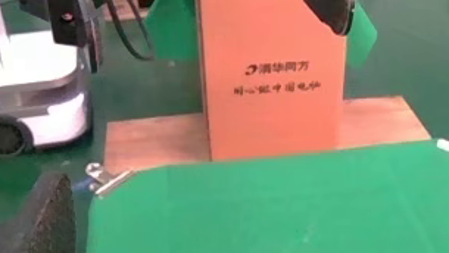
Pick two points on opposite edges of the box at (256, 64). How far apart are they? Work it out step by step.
True span: about 38.5 cm
Endpoints: (203, 68), (345, 58)
Span in the image = sqrt((345 - 203)^2 + (68 - 58)^2) = 142 px
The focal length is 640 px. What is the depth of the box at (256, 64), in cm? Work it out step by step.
Depth = focal length * true span / span in the image = 640 * 38.5 / 142 = 173.5 cm
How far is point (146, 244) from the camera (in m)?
0.827
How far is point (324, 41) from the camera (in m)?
1.701
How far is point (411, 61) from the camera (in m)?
2.498
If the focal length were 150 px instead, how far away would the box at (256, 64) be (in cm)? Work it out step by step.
Depth = focal length * true span / span in the image = 150 * 38.5 / 142 = 40.7 cm
